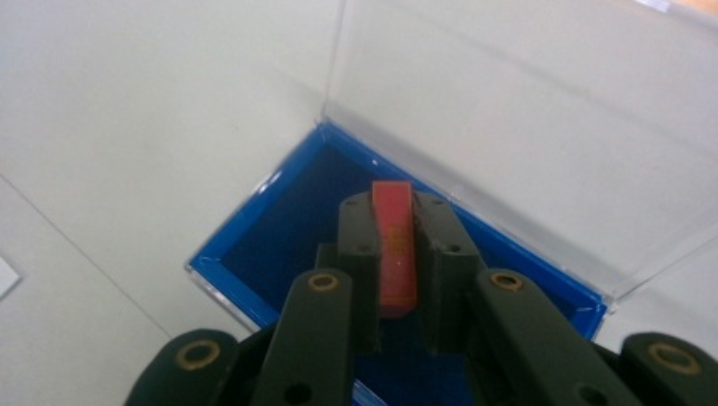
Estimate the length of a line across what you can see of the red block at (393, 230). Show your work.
Physical span ≈ 3.9 cm
Endpoints: (392, 181), (397, 316)
Span in pixels = sqrt((397 - 392)^2 + (316 - 181)^2) = 135 px
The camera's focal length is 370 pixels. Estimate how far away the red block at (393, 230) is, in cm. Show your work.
Distance from the camera = focal length * physical span / span in pixels = 370 * 3.9 / 135 = 10.7 cm
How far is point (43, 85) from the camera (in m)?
0.197
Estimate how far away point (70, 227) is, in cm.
16.4
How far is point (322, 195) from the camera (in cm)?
15.1
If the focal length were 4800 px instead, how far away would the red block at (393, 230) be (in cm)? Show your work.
Distance from the camera = focal length * physical span / span in pixels = 4800 * 3.9 / 135 = 138.7 cm
